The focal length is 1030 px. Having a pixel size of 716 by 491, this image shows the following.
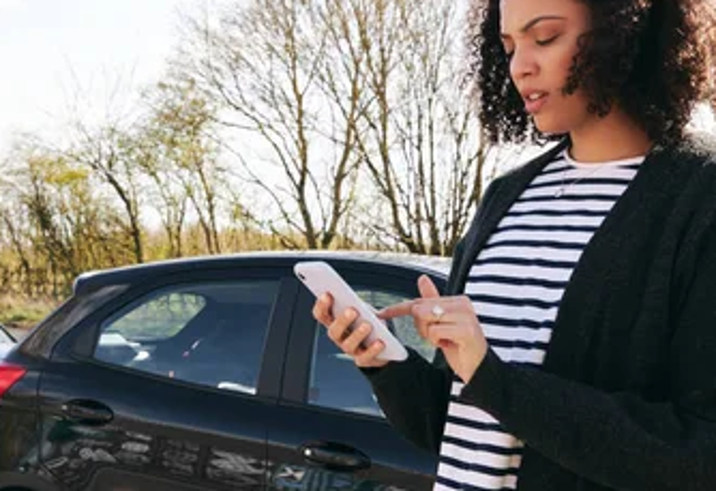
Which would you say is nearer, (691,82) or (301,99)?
(691,82)

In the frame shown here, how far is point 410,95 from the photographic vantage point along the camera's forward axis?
18.4 metres

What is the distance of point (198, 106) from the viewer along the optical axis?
63.9 ft

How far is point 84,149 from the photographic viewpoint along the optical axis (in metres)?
20.5

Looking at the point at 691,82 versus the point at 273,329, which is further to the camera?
the point at 273,329

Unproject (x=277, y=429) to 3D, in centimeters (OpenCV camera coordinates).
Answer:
(-28, 63, 351)

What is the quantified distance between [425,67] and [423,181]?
198 cm

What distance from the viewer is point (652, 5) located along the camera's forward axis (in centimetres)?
152

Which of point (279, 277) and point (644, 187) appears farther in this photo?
point (279, 277)

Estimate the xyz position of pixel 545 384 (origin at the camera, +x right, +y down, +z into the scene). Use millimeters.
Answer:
(240, 180, 1346)

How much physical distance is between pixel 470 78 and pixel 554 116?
378mm

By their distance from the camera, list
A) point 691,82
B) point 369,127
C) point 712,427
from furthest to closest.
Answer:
1. point 369,127
2. point 691,82
3. point 712,427

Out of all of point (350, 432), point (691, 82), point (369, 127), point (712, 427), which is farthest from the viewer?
point (369, 127)

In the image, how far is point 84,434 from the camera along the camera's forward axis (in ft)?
12.7

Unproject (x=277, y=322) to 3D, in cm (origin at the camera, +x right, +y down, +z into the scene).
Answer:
(-29, 28, 371)

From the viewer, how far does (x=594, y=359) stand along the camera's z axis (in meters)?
1.43

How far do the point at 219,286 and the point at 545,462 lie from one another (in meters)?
2.58

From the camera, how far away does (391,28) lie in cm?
1852

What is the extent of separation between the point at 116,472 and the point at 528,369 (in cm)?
273

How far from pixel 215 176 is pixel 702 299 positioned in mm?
18432

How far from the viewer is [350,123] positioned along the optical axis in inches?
736

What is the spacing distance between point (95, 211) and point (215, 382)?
17665 mm

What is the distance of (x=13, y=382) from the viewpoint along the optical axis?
13.3 feet
